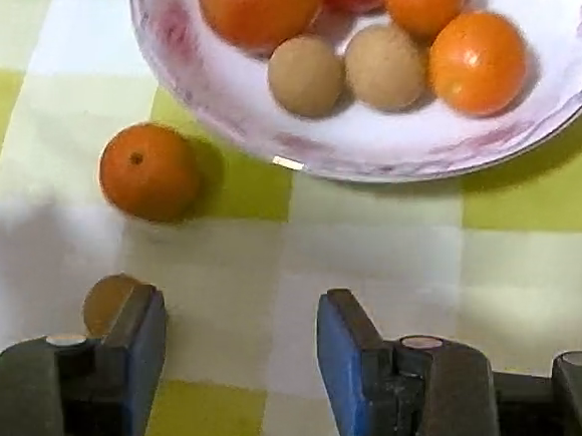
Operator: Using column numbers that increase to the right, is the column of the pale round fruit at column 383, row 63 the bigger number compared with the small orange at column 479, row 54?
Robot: no
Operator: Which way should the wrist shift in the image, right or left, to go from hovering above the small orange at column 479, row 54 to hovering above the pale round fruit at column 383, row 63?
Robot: left
